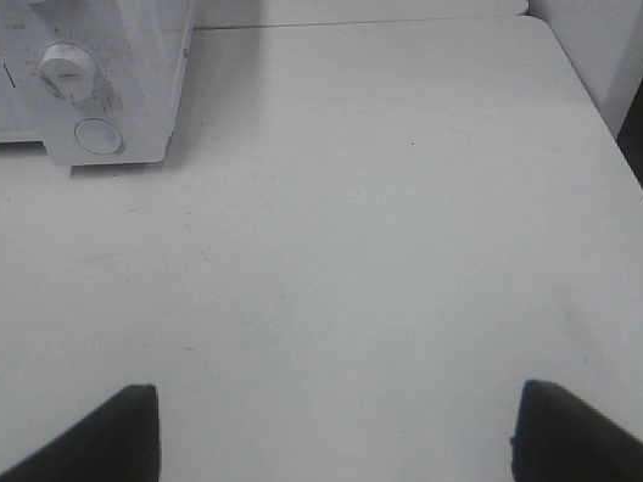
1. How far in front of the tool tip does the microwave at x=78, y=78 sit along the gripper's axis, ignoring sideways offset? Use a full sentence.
Along the tool axis, the microwave at x=78, y=78 sits beyond the tool tip by 0.353m.
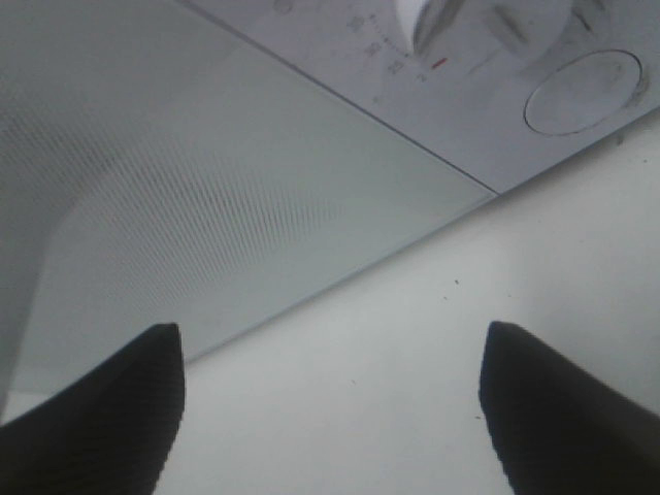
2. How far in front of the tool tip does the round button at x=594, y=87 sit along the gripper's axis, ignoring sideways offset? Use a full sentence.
Along the tool axis, the round button at x=594, y=87 sits beyond the tool tip by 0.064m.
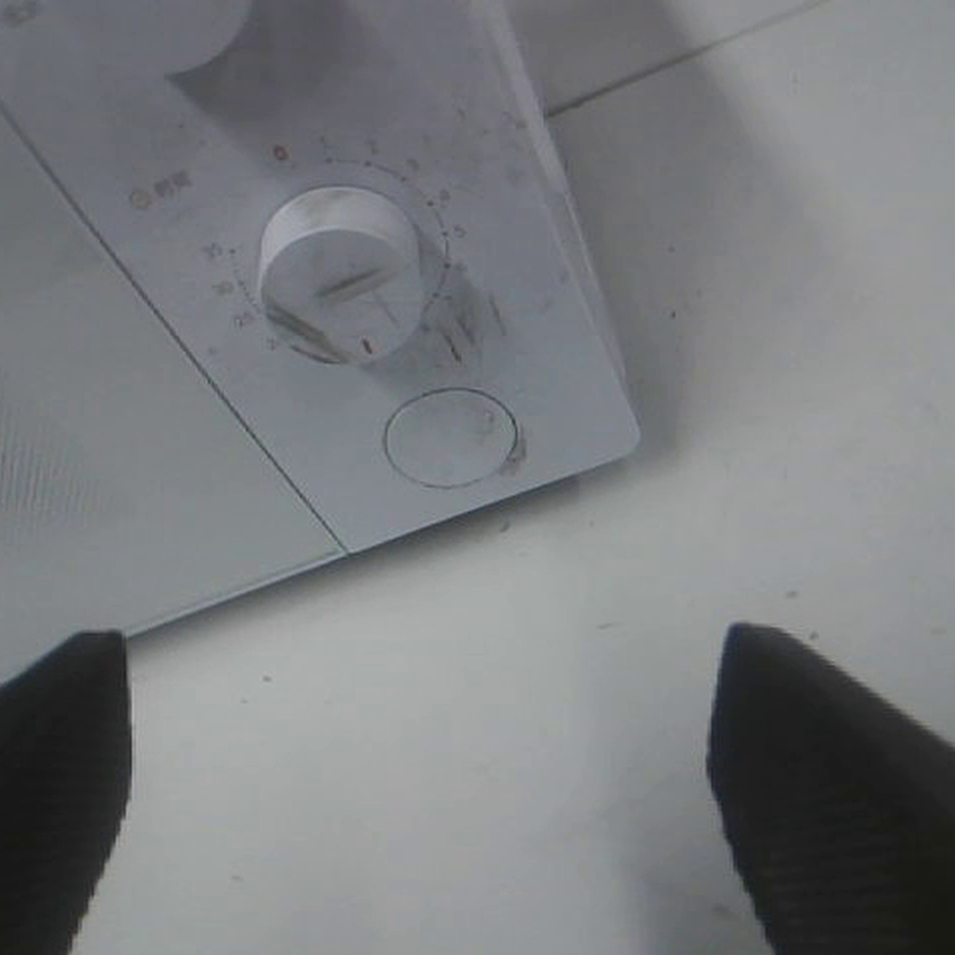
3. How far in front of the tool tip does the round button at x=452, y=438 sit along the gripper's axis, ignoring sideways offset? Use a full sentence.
Along the tool axis, the round button at x=452, y=438 sits beyond the tool tip by 0.147m.
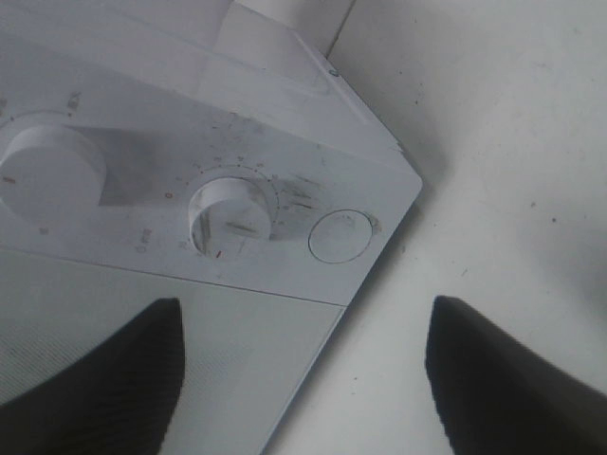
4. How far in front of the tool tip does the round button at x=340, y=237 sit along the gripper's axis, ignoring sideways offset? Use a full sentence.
Along the tool axis, the round button at x=340, y=237 sits beyond the tool tip by 0.128m.
